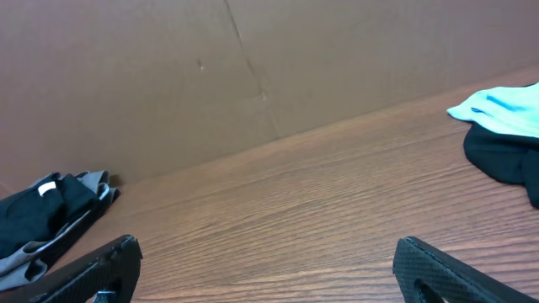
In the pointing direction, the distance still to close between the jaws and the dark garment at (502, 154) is 229 mm.
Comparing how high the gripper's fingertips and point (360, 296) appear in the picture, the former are higher.
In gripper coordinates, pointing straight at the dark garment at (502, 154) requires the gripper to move down.
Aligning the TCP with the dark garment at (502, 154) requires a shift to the right.
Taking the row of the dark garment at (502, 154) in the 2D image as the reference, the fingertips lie below it.
